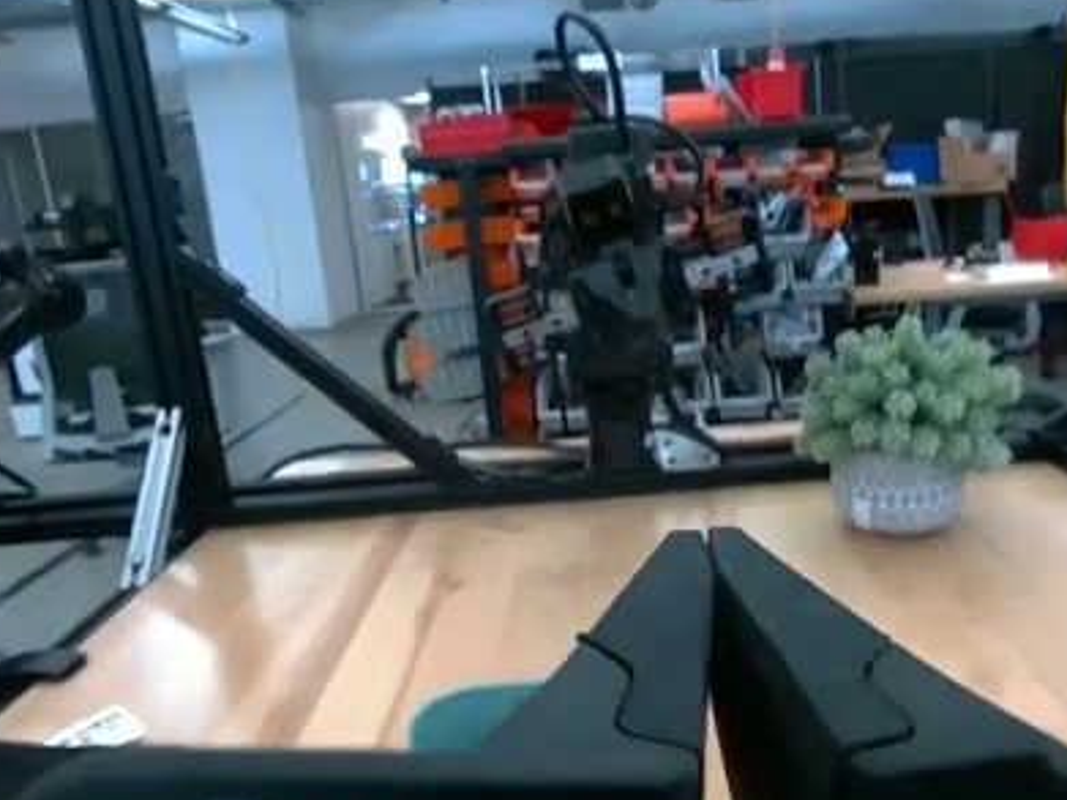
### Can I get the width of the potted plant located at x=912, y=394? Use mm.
131 millimeters.

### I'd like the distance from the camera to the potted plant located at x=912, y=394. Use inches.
22.6 inches.

